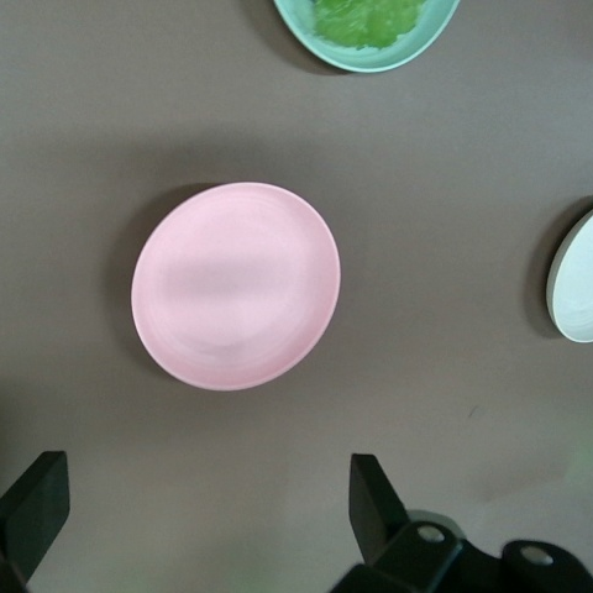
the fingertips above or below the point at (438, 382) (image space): below
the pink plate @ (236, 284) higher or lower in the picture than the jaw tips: higher
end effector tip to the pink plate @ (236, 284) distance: 30 centimeters
